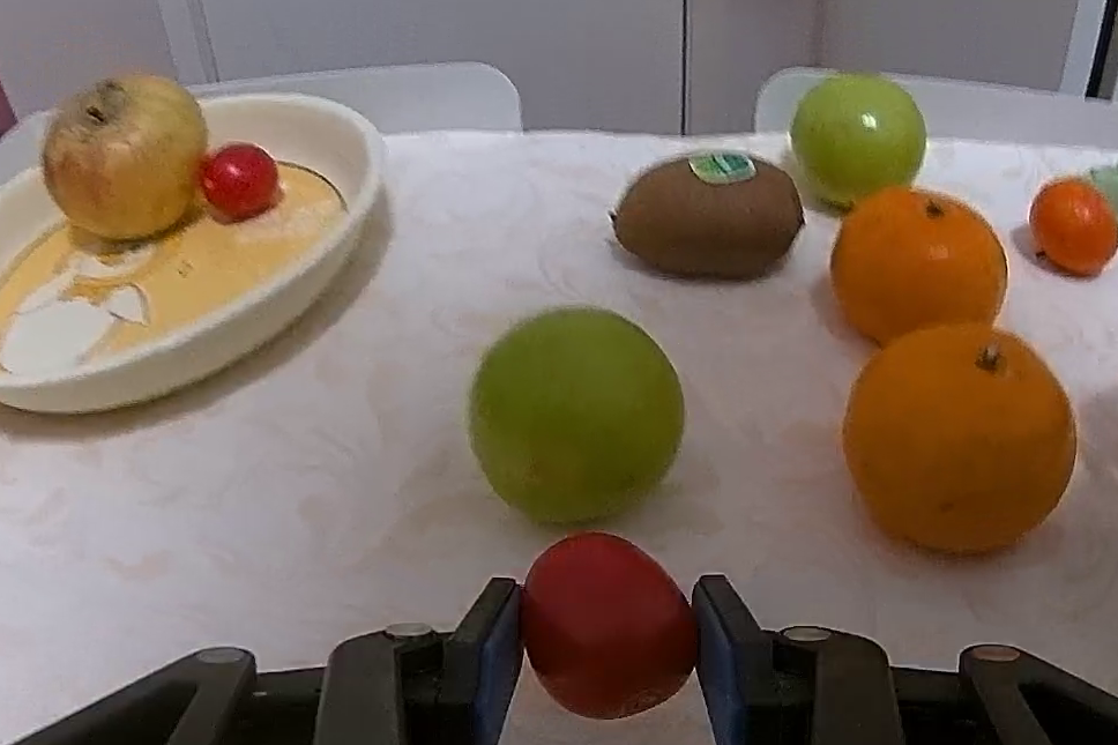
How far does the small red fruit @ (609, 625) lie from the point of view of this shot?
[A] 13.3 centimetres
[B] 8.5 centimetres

A

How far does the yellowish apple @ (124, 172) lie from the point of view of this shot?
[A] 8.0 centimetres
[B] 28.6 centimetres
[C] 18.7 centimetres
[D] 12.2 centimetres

B

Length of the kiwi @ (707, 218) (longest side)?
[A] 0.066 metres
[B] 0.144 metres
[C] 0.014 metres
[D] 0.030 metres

A

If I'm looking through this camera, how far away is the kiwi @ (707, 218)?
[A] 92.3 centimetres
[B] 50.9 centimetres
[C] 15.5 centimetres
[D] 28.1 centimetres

D

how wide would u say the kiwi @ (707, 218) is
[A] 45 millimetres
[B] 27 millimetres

A

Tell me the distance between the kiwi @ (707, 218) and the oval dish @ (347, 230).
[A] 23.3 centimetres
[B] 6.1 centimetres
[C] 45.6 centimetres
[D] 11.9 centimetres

D

